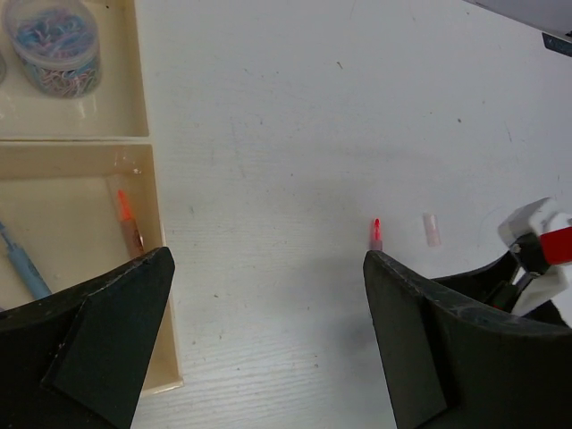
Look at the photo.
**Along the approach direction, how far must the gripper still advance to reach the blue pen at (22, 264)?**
About 5.1 cm.

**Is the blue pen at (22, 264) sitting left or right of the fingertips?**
Left for the blue pen at (22, 264).

